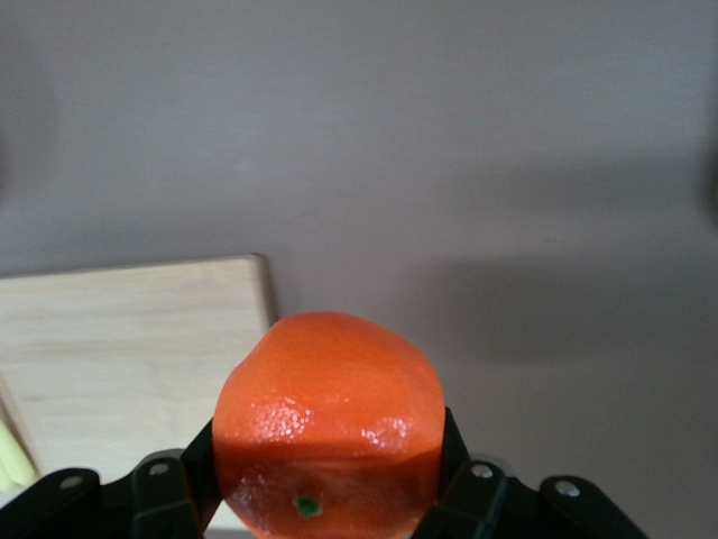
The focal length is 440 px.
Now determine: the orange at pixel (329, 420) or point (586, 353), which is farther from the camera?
Point (586, 353)

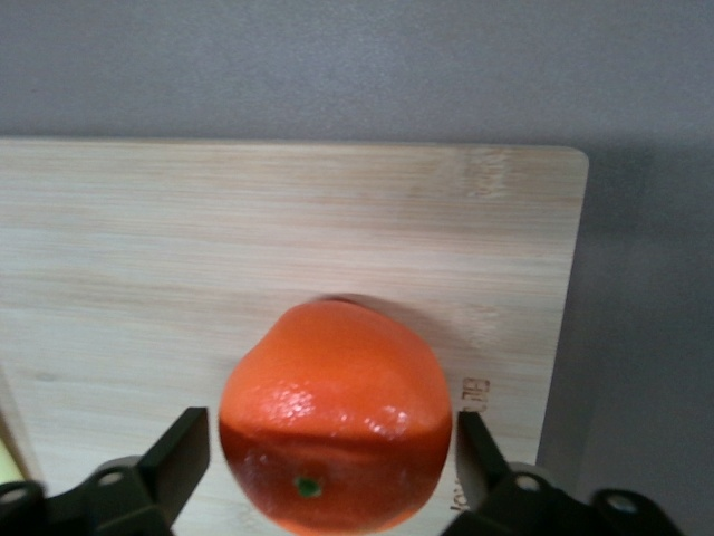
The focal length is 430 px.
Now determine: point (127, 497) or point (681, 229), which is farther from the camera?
Point (681, 229)

